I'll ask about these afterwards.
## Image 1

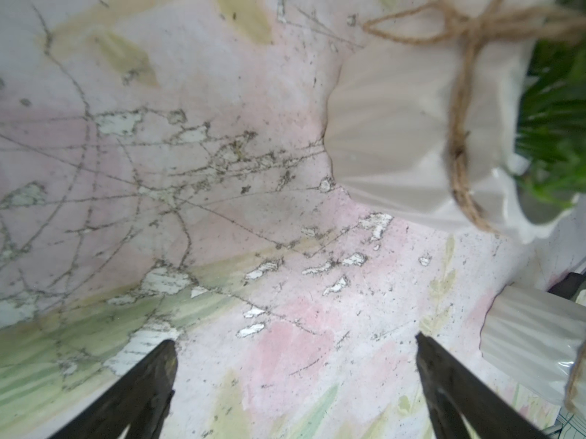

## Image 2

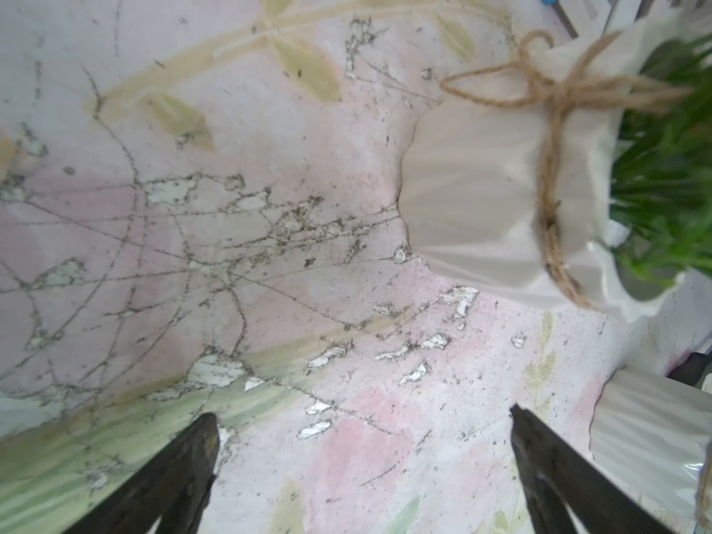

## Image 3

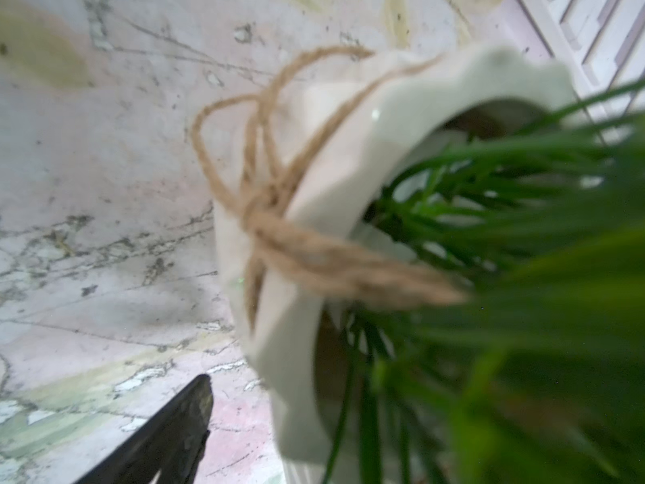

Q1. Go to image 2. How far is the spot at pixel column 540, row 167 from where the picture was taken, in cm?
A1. ~8.1 cm

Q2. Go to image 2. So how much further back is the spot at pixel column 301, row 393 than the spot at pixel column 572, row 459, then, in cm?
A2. ~5.9 cm

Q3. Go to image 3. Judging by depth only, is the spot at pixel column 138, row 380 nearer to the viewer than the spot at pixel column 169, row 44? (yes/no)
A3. no

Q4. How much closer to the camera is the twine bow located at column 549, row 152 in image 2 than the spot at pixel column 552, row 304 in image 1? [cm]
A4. 15.0 cm

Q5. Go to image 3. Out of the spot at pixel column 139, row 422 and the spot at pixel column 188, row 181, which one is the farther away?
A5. the spot at pixel column 139, row 422

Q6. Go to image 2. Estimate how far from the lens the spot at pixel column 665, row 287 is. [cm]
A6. ~9.4 cm

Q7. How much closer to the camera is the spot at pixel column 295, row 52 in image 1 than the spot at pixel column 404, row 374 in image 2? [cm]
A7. 4.0 cm

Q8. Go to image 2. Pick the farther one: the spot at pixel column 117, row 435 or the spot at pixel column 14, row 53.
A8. the spot at pixel column 117, row 435

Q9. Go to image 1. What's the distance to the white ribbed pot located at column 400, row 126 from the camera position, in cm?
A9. ~8.7 cm

